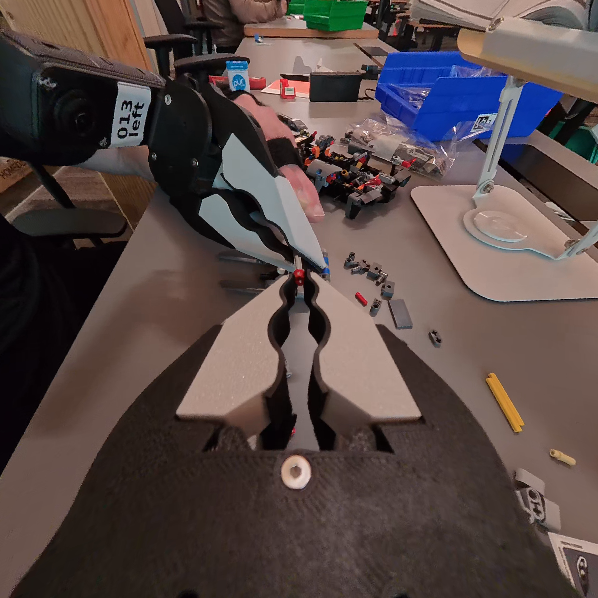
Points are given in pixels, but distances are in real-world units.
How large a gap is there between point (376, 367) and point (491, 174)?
410 millimetres

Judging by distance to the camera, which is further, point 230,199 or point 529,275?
point 529,275

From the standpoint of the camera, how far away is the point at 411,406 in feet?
0.217

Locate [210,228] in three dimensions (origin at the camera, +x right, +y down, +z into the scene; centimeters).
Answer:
(-6.7, -5.3, 19.1)

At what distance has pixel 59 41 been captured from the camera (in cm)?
47.9

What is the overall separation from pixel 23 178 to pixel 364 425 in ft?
9.124

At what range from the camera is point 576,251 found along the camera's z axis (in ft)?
0.895

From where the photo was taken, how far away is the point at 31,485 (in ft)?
0.528

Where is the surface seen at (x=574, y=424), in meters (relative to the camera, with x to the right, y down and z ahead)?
(0.207, 0.094, 0.189)

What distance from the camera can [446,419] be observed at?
6.3 cm

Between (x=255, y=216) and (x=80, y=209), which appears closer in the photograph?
(x=255, y=216)

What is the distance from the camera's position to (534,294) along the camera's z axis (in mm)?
261

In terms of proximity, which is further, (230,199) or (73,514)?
(230,199)

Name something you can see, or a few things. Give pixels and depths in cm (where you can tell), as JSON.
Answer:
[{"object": "blue bin", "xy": [453, 93], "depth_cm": 43.3}, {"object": "partly built car chassis", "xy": [352, 174], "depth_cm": 37.0}, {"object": "grey table", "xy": [181, 291], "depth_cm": 26.2}, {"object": "red bush", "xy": [299, 276]}]

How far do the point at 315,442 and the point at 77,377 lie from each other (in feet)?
0.646

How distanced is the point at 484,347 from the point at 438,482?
0.228m

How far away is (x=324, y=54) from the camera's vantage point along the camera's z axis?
1087mm

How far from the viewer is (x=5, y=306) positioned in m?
0.262
